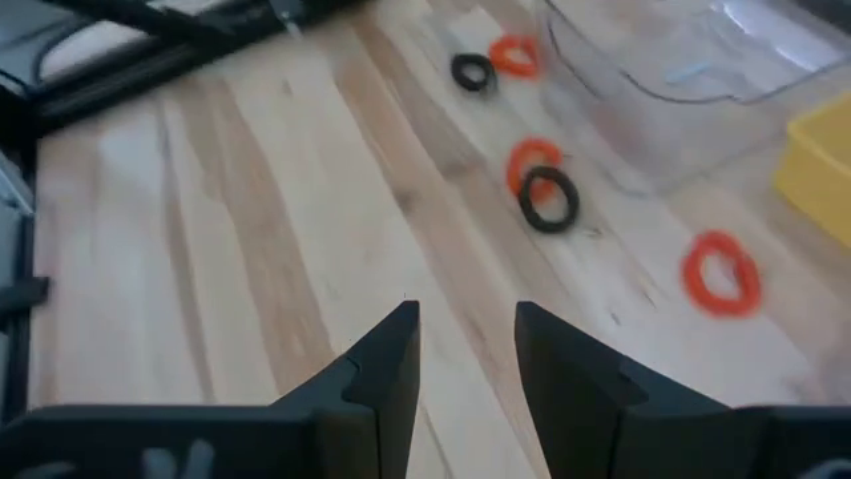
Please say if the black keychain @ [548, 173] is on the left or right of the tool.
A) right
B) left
A)
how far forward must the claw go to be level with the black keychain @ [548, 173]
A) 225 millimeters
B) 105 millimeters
A)
